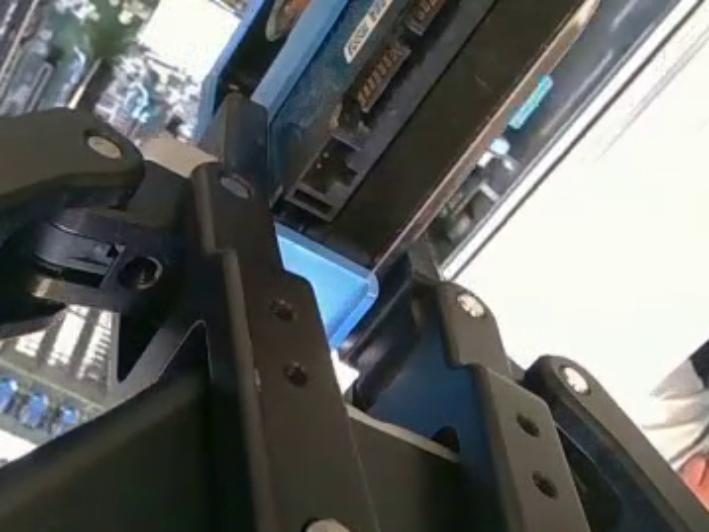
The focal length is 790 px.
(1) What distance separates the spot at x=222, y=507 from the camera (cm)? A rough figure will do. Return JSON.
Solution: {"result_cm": 7}
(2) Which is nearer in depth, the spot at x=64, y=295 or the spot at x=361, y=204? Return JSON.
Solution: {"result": "spot at x=64, y=295"}
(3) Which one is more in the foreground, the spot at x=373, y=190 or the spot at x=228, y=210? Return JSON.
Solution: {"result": "spot at x=228, y=210"}
